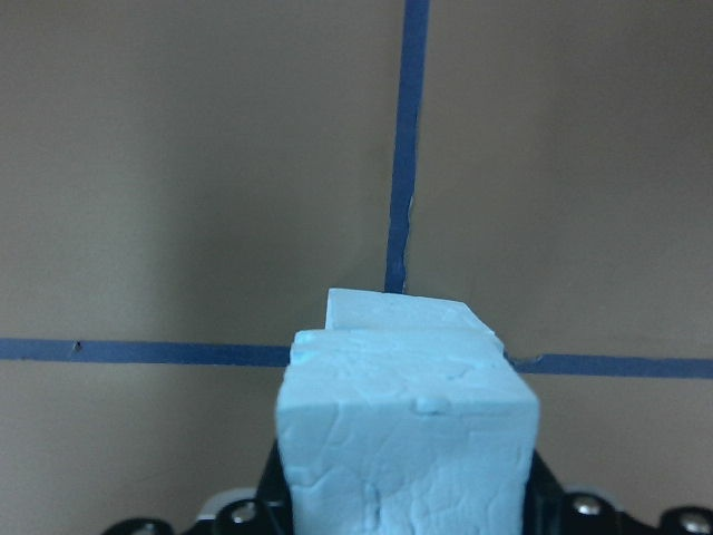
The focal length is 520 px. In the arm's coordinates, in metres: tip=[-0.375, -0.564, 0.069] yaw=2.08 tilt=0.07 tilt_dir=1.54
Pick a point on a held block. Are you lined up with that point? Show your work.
Held block: at (407, 436)
Going straight down, the gripper lands at: (399, 455)
Offset right in the picture ~ -0.001 m
Offset up in the picture ~ 0.022 m
Picture right, in the arm's axes = (cos(yaw), sin(yaw)) = (cos(2.08), sin(2.08)) = (-0.487, 0.873)
Picture up, in the arm's axes = (-sin(yaw), cos(yaw)) = (-0.873, -0.487)
Move = offset right * picture right + offset up * picture up = -0.001 * (-0.487, 0.873) + 0.022 * (-0.873, -0.487) = (-0.019, -0.012) m
New position = tip + move = (-0.375, -0.564) + (-0.019, -0.012) = (-0.394, -0.576) m
Length of the move = sqrt((-0.019)**2 + (-0.012)**2) = 0.022 m
Lined up (within 0.02 m)? 0.022 >= 0.02, so no
